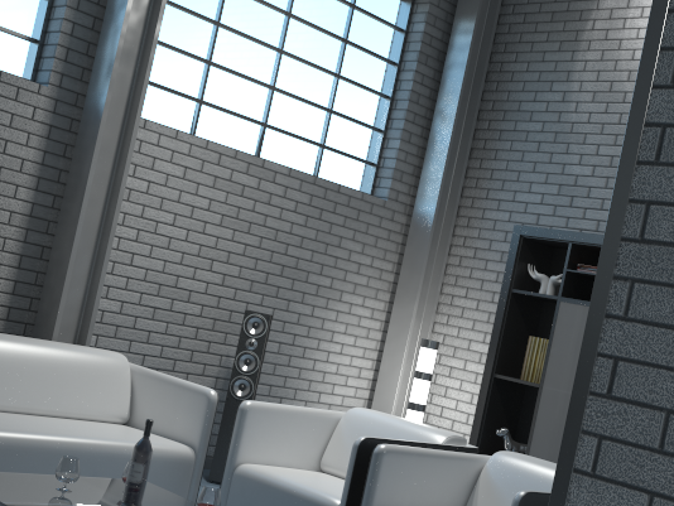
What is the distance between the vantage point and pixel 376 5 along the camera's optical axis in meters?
7.97

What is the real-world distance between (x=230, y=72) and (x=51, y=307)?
2.05 metres

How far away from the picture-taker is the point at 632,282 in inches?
79.9

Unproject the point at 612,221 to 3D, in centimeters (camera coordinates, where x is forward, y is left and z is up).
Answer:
(208, -51, 6)

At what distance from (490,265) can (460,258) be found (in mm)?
279

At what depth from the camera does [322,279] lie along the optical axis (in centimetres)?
761

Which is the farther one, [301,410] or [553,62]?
[553,62]

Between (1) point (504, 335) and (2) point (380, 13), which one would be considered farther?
(2) point (380, 13)

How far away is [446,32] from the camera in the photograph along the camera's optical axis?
8.22 metres

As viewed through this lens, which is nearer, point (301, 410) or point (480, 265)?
point (301, 410)

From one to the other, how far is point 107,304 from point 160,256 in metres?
0.45

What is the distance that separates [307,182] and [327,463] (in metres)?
2.49

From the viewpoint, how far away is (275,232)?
23.8 feet

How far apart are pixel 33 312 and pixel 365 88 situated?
3.03 metres

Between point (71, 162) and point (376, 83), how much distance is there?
2680mm

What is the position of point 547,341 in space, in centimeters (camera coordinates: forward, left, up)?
(680, -127, -54)

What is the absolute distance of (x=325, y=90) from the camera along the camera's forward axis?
25.3ft

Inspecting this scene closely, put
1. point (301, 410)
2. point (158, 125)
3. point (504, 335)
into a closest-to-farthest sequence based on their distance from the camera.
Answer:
point (301, 410), point (158, 125), point (504, 335)

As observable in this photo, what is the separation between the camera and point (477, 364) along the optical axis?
25.6 feet

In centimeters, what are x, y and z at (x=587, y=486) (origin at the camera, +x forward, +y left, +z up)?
(201, -45, -42)

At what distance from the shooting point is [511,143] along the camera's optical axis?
313 inches

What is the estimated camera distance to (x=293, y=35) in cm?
745

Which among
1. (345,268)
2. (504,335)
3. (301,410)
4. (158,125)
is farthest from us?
(345,268)
